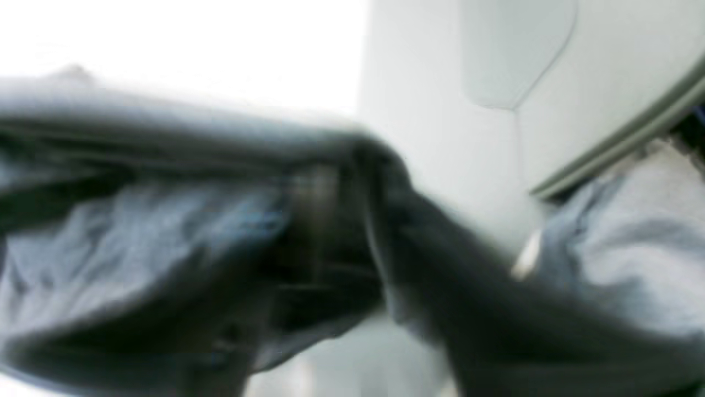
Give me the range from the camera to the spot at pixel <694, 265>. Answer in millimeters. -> 166 millimeters
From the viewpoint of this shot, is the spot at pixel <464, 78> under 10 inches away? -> no
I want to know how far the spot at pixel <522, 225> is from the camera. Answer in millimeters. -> 273 millimeters
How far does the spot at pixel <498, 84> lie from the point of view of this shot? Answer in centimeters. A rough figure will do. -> 34 centimeters
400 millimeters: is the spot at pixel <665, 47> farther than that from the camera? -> no
